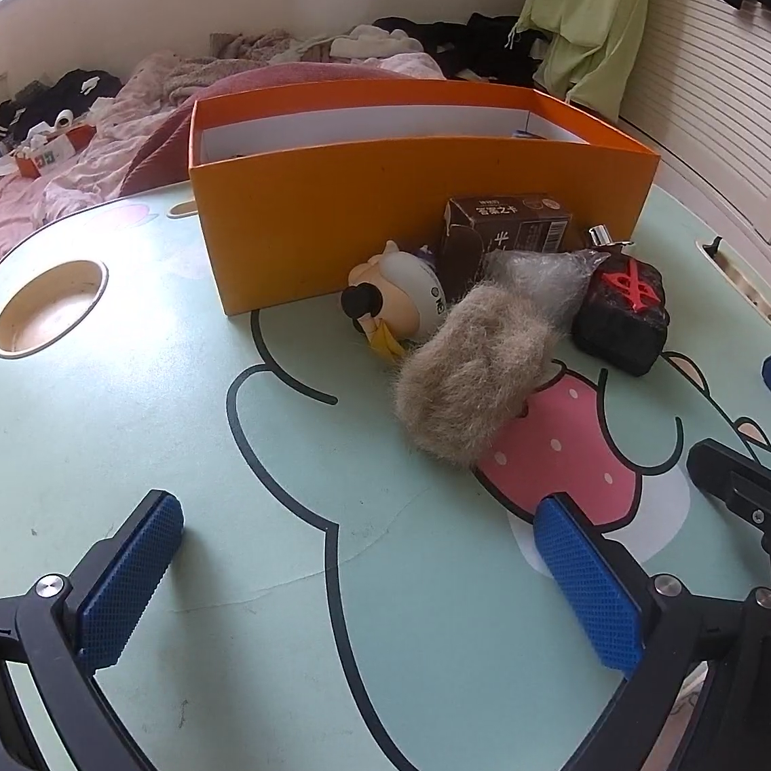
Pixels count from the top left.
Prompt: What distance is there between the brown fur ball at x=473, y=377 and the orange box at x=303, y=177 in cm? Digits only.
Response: 8.6

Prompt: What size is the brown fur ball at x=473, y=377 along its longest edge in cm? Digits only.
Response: 5.2

